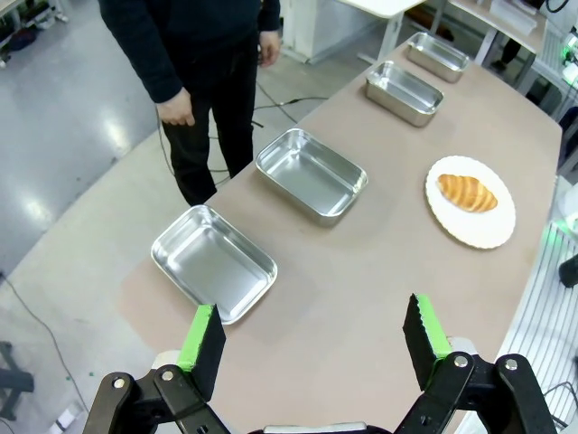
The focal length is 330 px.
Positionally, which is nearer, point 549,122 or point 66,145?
point 549,122

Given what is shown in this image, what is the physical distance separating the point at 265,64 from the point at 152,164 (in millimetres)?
1043

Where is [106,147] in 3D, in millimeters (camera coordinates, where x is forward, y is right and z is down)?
(1802, -1149, -464)

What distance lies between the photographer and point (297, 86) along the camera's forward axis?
2.048m

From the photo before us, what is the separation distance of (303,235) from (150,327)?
30.7cm

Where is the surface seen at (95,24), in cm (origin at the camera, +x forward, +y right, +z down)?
(257.9, -204.8, -207.7)

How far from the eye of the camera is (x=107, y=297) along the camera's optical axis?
1.384 m

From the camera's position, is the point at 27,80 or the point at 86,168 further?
the point at 27,80

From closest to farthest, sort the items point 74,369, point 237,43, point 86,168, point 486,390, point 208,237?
point 486,390
point 208,237
point 237,43
point 74,369
point 86,168

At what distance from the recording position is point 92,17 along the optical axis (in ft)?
8.788

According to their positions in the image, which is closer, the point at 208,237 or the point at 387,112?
the point at 208,237

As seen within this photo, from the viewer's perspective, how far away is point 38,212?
1.582m

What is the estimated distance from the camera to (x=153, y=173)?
1.720m

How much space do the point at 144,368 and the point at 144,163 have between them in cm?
112.2

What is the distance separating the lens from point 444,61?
861 millimetres

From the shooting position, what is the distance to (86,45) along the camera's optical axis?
93.43 inches

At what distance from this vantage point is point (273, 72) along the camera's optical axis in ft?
6.939

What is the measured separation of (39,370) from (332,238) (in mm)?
1607

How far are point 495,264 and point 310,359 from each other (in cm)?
40.7

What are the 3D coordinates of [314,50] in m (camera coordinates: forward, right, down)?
(2.094, 0.180, -1.209)

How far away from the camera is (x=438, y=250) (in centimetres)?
57.0

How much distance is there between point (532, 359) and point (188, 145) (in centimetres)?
121.2

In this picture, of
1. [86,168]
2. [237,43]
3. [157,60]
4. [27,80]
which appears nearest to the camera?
[157,60]
